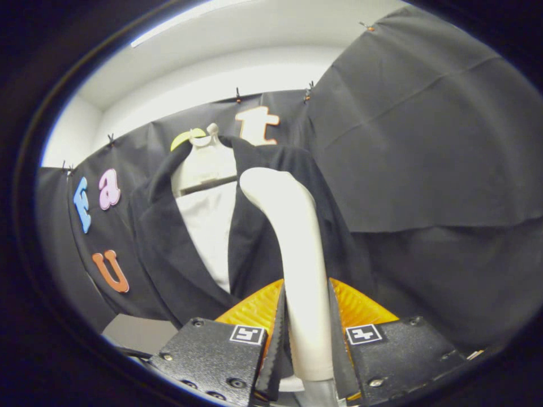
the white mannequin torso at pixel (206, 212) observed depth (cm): 29.9
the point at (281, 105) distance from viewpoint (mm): 845
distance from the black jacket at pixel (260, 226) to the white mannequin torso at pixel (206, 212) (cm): 9.8
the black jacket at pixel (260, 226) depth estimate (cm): 28.9
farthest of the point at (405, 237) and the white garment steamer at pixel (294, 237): point at (405, 237)
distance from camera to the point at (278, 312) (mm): 88
